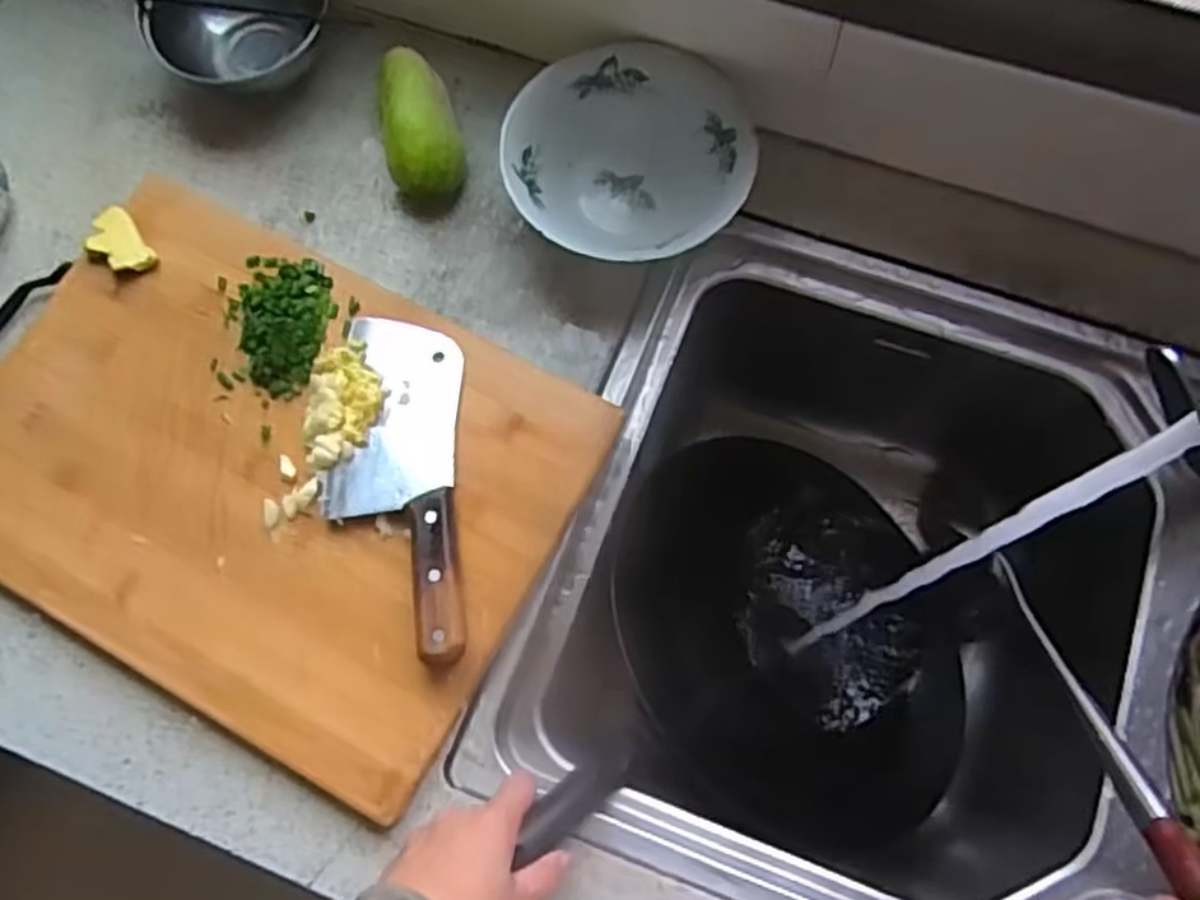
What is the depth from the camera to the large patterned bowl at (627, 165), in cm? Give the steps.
Opposite edges: (498, 150), (758, 150)
Actual size across the line of sight ≈ 18.4 cm
Size in the image = 758 - 498 = 260 px
Focal length ≈ 870 px
Distance = focal length · actual size / size in the image = 870 · 18.4 / 260 = 61.6 cm
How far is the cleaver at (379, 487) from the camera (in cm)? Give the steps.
Opposite edges: (427, 328), (427, 665)
Actual size across the line of sight ≈ 21.1 cm
Size in the image = 665 - 328 = 337 px
Distance = focal length · actual size / size in the image = 870 · 21.1 / 337 = 54.5 cm
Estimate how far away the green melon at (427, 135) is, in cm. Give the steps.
Opposite edges: (404, 46), (435, 204)
Actual size across the line of sight ≈ 11.7 cm
Size in the image = √((435 - 404)² + (204 - 46)²) = 161 px
Distance = focal length · actual size / size in the image = 870 · 11.7 / 161 = 63.2 cm
